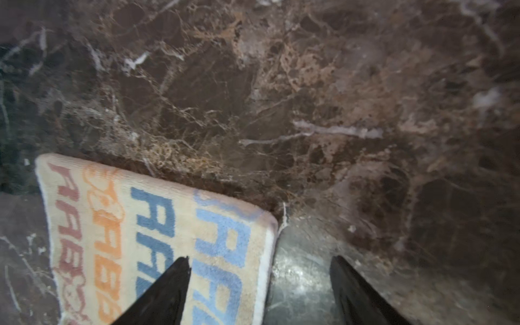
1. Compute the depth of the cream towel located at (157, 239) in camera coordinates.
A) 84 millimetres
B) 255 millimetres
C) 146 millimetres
C) 146 millimetres
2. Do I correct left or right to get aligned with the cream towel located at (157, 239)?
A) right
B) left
B) left
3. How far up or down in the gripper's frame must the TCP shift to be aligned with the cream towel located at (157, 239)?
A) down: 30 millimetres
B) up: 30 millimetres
A) down: 30 millimetres
